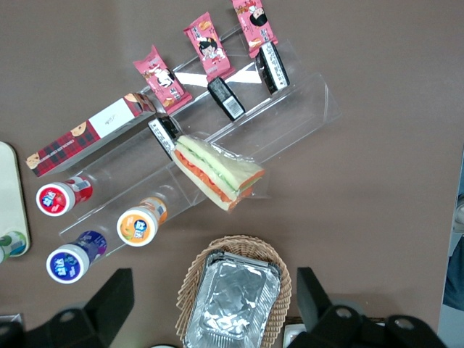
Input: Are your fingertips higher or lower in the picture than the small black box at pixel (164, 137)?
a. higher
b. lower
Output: b
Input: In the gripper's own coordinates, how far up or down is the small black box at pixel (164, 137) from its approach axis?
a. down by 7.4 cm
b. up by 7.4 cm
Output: b
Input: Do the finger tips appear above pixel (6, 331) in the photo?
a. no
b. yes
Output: b
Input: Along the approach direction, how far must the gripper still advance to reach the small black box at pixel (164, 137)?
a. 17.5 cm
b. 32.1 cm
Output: b
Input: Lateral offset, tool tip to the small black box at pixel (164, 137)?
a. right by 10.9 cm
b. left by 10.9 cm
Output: b
